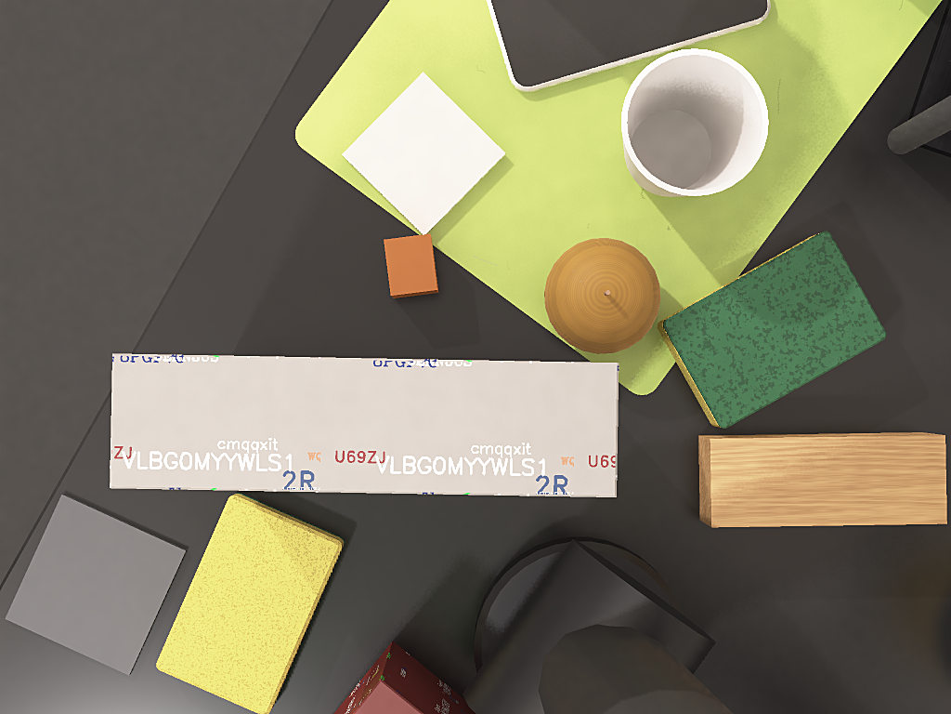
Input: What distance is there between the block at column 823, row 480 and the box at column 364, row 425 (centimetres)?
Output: 35.3 centimetres
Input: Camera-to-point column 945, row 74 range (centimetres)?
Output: 95.7 centimetres
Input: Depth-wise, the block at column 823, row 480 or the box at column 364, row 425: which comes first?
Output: the box
